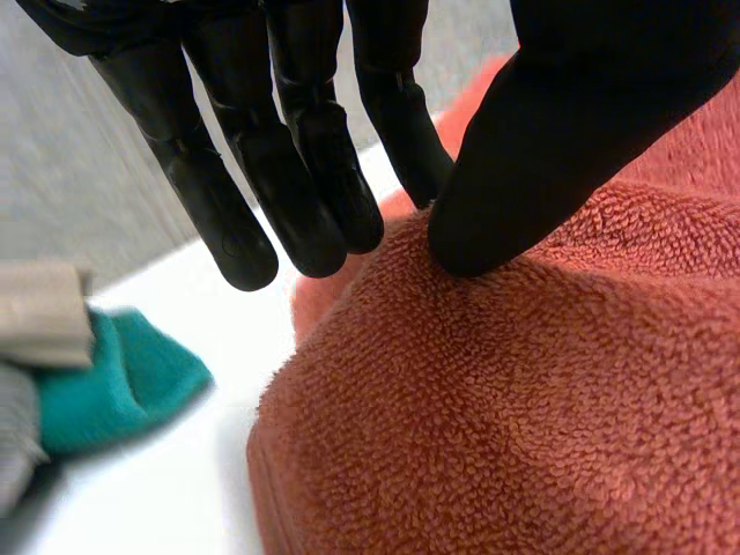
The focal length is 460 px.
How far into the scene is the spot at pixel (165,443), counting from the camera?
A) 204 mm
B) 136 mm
A) 204 mm
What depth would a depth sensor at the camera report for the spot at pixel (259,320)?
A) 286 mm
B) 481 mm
A) 286 mm
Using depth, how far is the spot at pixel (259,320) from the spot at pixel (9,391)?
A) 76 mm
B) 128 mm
B) 128 mm
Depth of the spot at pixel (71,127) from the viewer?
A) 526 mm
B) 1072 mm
A) 526 mm
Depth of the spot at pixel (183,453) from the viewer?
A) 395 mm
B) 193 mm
B) 193 mm
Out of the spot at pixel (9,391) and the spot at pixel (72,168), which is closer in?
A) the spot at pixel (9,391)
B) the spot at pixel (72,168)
A) the spot at pixel (9,391)
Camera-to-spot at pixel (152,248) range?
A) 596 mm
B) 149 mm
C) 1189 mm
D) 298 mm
A) 596 mm
